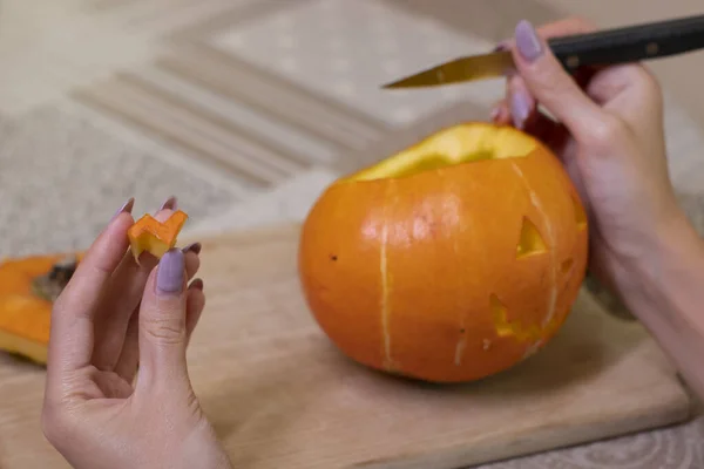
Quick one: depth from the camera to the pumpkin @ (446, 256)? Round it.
Around 69 centimetres.
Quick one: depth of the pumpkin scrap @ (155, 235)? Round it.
Around 66 centimetres.
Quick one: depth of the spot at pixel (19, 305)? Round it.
Around 75 centimetres.
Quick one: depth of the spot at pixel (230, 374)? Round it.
Around 76 centimetres.
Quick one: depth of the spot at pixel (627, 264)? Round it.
Around 78 centimetres.
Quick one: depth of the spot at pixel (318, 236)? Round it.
Around 72 centimetres.
